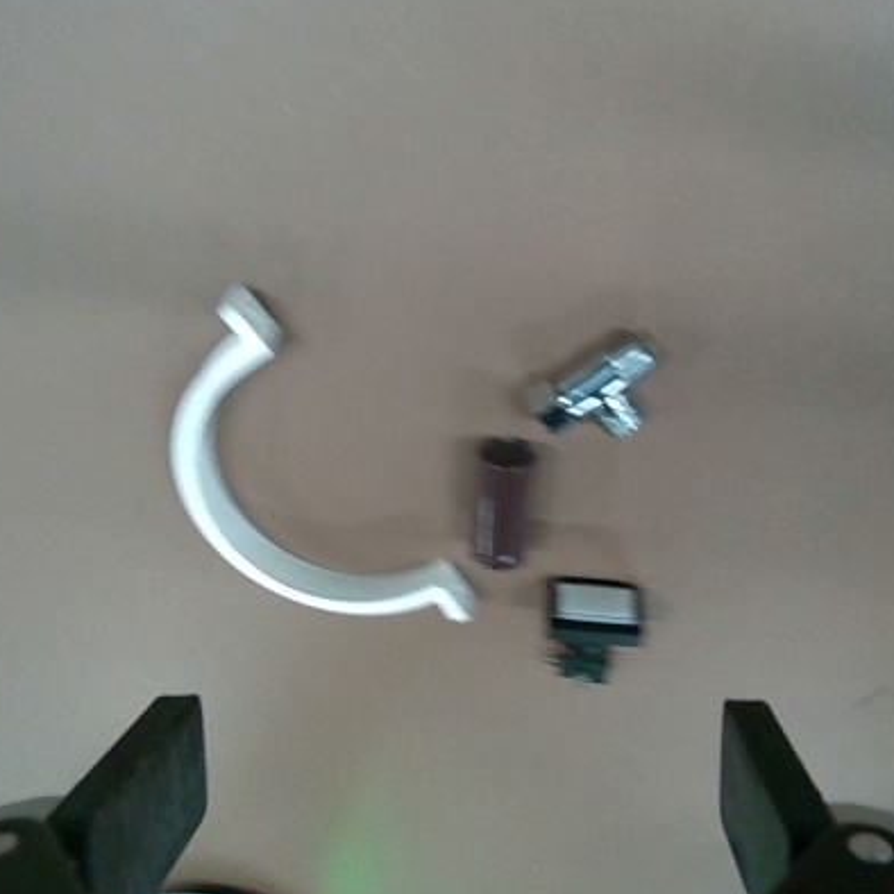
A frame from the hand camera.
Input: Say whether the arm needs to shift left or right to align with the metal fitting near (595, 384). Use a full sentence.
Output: The lateral correction needed for the metal fitting near (595, 384) is to the right.
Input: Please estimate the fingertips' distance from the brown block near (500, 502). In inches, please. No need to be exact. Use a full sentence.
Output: The brown block near (500, 502) lies roughly 10 in from the fingertips.
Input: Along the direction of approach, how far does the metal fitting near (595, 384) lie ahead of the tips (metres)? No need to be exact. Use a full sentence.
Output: Looking down the gripper's axis, the fingertips are behind the metal fitting near (595, 384) by 0.24 m.
